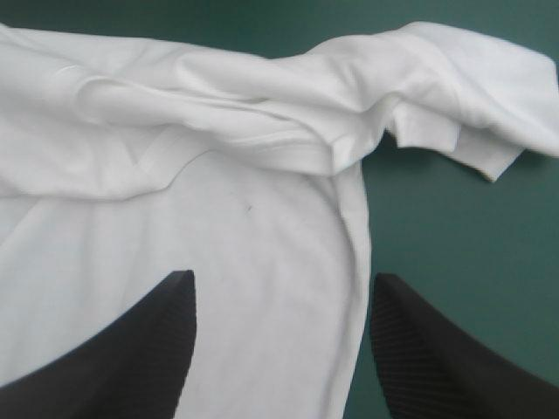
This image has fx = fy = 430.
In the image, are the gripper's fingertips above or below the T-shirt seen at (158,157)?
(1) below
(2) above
1
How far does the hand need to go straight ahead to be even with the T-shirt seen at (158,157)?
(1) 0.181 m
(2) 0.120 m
1
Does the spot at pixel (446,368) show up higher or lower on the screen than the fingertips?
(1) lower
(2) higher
1
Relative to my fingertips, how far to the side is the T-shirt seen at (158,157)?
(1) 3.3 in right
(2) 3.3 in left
2
